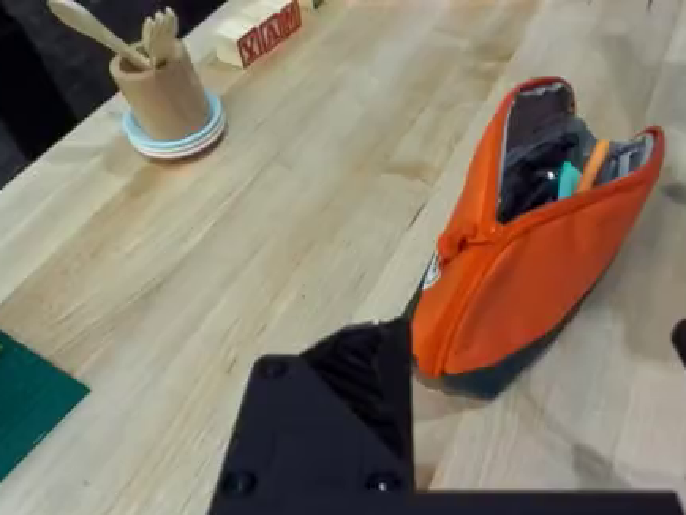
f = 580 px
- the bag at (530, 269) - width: 101 mm
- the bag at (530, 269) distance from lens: 321 mm
